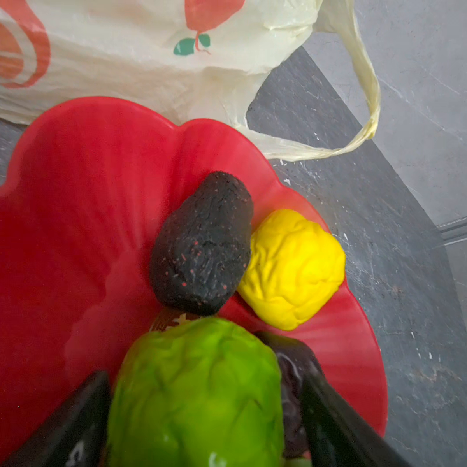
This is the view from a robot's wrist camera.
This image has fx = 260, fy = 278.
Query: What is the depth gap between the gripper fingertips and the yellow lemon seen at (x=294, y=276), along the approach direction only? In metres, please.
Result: About 0.056m along the axis.
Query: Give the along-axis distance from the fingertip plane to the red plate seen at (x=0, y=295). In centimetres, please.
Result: Roughly 1.7cm ahead of the tips.
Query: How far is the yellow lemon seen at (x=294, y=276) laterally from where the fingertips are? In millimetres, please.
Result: From here, 49mm to the right.
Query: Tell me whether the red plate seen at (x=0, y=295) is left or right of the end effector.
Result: Left, that's it.
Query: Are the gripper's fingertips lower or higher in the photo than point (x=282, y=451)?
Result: The gripper's fingertips are higher in the photo.
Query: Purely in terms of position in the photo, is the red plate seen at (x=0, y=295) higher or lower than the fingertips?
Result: In the photo, the red plate seen at (x=0, y=295) appears higher than the fingertips.
